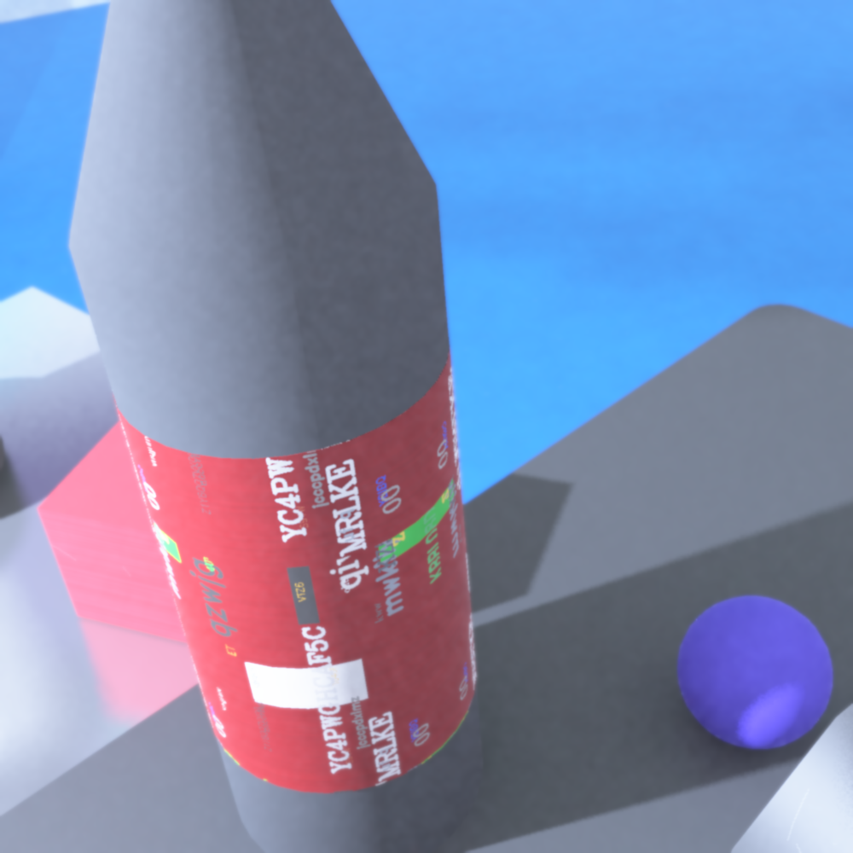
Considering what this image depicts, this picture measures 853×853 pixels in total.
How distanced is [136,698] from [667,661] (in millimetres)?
175

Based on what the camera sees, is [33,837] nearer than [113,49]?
No

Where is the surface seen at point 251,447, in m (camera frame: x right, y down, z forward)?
(-0.035, 0.004, 0.224)

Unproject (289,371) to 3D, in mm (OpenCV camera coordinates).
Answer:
(-26, -10, 214)

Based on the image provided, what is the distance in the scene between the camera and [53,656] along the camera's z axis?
0.392m

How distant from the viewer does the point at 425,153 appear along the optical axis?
90.32 inches

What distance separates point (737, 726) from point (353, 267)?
18.7cm

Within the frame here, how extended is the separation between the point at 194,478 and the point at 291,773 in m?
0.096

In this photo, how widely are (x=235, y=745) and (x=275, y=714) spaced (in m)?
0.027

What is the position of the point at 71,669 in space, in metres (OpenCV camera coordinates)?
(-0.121, 0.083, 0.387)

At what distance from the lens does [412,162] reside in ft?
0.733

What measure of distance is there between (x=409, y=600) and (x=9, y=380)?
0.342 meters

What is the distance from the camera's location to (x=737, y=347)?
1.671ft

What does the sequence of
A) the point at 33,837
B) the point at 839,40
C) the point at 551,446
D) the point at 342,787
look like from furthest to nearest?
the point at 839,40, the point at 551,446, the point at 33,837, the point at 342,787

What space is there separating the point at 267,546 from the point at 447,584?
53 mm

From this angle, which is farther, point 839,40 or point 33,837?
point 839,40

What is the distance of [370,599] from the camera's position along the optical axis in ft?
0.834

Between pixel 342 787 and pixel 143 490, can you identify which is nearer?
pixel 143 490

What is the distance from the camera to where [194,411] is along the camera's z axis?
0.221 meters

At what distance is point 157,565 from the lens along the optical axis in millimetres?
371

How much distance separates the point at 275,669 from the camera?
26.4cm

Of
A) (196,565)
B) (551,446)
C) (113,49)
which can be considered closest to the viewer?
(113,49)

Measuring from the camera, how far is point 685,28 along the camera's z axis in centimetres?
276.9
